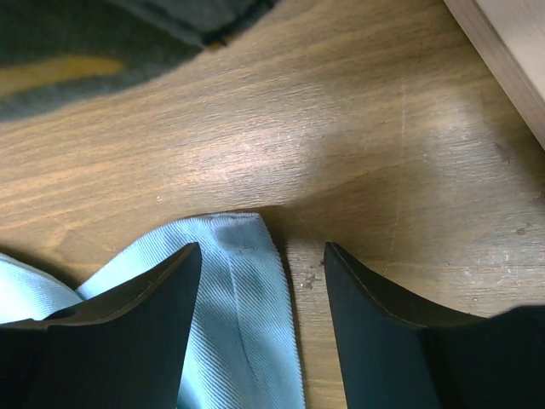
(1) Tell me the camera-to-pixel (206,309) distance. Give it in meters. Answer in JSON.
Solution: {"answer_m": 0.167}
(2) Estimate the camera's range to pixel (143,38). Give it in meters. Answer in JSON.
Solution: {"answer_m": 0.156}
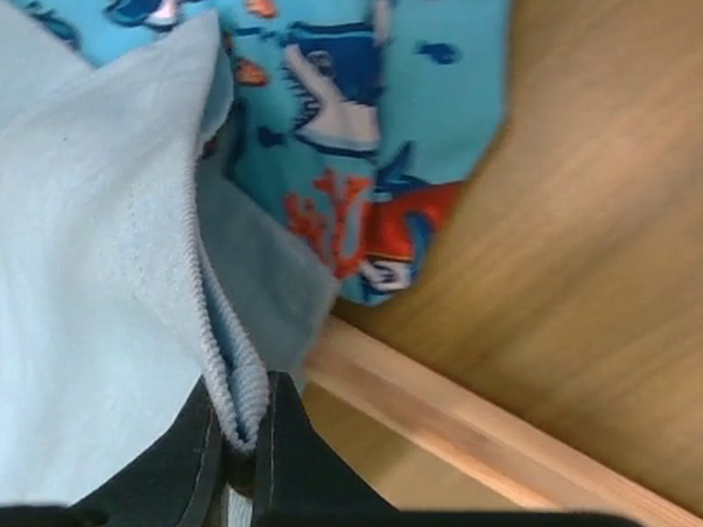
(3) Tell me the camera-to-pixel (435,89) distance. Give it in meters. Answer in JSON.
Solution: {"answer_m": 0.240}
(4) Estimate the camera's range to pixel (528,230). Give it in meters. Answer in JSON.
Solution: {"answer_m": 0.280}
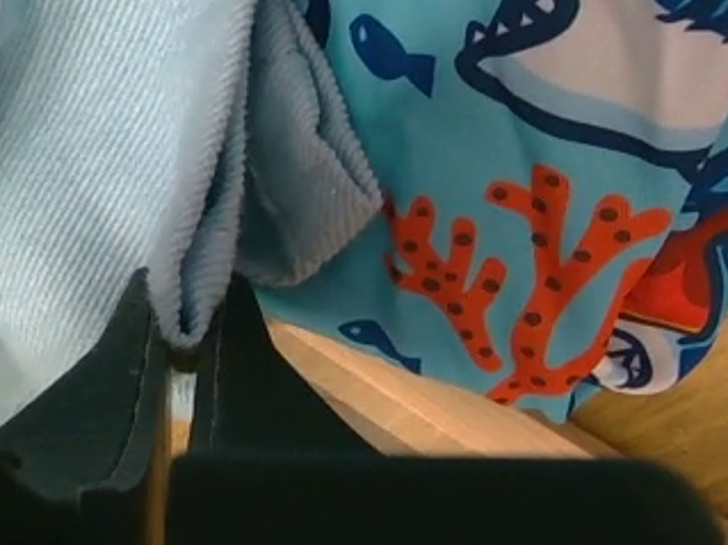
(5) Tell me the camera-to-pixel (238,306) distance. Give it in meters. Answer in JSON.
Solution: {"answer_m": 0.122}
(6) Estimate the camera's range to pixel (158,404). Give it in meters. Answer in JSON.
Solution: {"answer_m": 0.090}
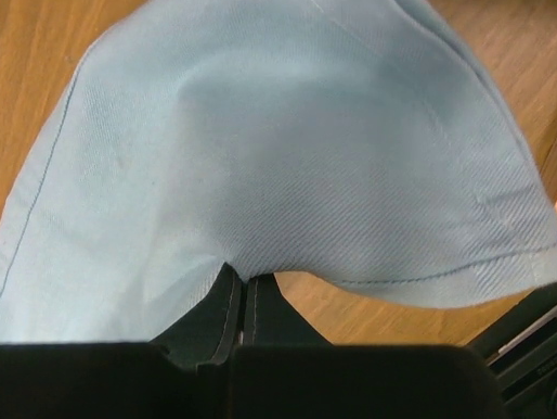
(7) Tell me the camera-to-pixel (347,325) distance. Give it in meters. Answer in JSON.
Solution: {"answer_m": 0.268}
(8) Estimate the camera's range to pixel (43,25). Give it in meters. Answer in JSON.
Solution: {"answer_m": 0.220}
